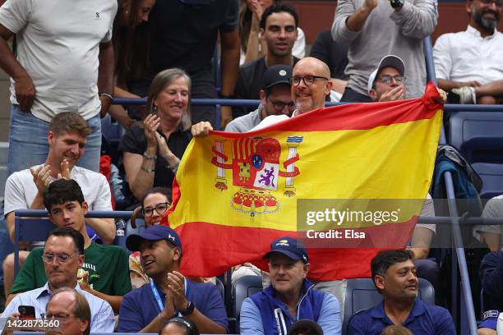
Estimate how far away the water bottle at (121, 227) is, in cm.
2087.5
